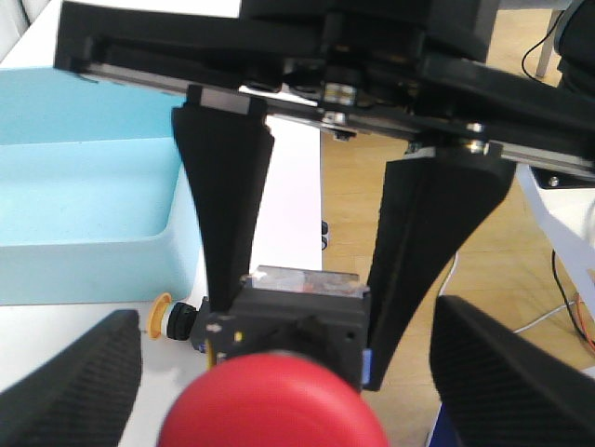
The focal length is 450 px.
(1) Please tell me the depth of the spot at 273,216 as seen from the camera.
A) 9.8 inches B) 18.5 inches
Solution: B)
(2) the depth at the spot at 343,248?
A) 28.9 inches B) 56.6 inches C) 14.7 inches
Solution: B)
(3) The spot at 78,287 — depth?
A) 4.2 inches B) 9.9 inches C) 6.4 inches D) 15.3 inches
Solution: D)
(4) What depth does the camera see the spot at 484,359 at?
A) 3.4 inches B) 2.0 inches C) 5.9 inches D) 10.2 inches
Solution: A)
